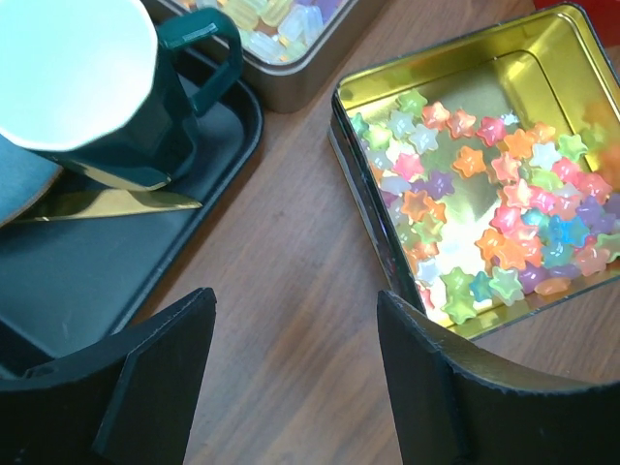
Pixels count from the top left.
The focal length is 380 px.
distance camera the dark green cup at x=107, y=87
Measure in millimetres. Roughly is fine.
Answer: 160 millimetres
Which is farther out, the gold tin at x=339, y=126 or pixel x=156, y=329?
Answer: The gold tin at x=339, y=126
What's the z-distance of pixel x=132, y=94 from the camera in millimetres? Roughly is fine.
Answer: 160 millimetres
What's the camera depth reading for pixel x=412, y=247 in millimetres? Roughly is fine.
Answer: 255 millimetres
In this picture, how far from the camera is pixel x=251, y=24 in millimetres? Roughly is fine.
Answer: 275 millimetres
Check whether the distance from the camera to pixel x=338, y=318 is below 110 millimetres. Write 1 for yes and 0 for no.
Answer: 0
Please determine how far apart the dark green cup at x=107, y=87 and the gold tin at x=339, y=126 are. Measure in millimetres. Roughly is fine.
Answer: 129 millimetres
